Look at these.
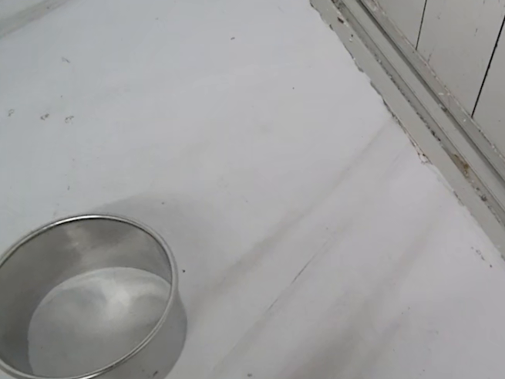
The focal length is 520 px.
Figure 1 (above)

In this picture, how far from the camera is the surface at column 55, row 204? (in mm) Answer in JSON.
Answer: {"answer_mm": 297}
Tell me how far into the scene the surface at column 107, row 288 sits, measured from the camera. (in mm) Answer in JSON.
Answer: {"answer_mm": 263}
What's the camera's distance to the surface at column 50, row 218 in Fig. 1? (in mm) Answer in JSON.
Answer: {"answer_mm": 292}
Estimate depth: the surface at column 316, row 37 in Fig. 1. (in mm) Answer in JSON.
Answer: {"answer_mm": 387}
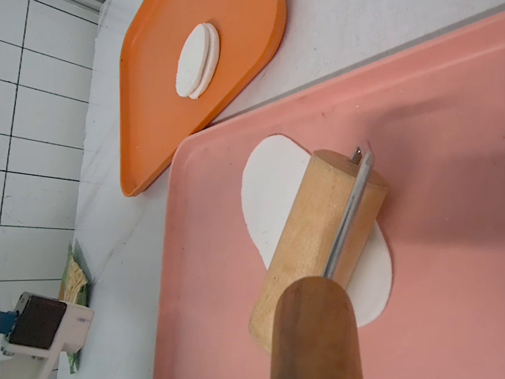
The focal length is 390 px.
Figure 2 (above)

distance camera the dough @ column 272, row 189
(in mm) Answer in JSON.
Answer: {"answer_mm": 258}
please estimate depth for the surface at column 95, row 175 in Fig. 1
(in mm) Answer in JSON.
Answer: {"answer_mm": 308}
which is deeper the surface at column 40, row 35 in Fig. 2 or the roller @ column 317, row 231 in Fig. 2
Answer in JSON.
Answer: {"answer": "surface at column 40, row 35 in Fig. 2"}
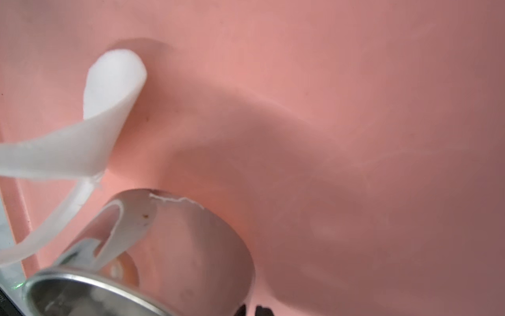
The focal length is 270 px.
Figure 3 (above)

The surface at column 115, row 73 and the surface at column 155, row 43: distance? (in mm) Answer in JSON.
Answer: {"answer_mm": 16}
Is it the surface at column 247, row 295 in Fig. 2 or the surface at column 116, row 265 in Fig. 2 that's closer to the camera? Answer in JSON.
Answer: {"answer": "surface at column 247, row 295 in Fig. 2"}
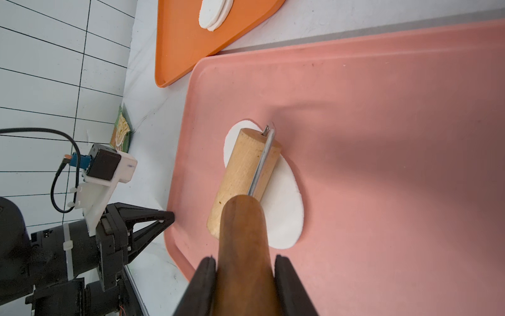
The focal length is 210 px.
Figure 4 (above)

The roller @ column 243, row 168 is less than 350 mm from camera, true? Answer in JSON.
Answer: {"answer": true}
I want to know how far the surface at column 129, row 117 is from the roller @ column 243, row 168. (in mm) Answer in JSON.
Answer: {"answer_mm": 468}
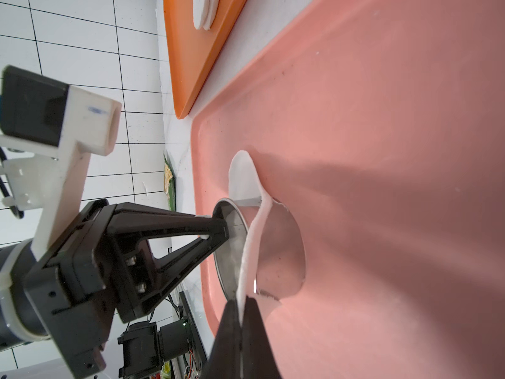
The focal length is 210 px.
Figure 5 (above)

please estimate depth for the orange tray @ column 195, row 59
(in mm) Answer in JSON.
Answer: {"answer_mm": 302}
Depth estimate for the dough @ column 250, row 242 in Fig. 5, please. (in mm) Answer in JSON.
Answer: {"answer_mm": 105}
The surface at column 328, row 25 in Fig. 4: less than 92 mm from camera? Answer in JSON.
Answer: {"answer": false}
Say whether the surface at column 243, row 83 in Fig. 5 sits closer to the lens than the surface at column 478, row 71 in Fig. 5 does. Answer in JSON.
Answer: {"answer": false}
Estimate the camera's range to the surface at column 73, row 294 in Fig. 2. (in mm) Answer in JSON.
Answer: {"answer_mm": 594}
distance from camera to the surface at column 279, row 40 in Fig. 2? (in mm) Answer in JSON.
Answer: {"answer_mm": 269}
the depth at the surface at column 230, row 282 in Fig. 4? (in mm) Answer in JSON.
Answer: {"answer_mm": 70}
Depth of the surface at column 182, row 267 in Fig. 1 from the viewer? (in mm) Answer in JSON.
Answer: {"answer_mm": 267}
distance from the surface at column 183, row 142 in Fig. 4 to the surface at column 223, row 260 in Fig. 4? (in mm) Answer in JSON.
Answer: {"answer_mm": 258}
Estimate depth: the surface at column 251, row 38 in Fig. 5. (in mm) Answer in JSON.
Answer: {"answer_mm": 169}
